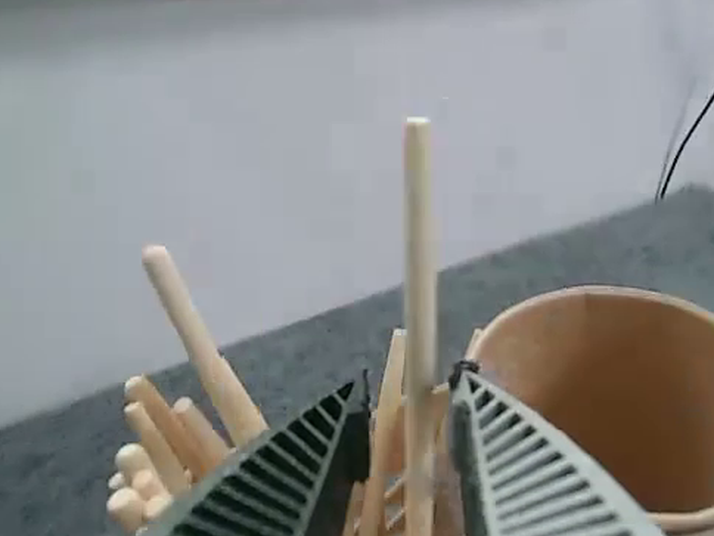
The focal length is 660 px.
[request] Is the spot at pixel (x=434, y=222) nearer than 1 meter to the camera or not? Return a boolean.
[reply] true
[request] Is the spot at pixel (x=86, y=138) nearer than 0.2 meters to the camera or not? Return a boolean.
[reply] false
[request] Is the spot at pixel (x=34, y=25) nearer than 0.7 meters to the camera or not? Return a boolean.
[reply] true
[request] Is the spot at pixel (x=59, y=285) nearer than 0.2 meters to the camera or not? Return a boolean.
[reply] false
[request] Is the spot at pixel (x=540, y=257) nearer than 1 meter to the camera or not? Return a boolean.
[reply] true
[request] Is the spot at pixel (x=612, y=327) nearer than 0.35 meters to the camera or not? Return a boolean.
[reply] true
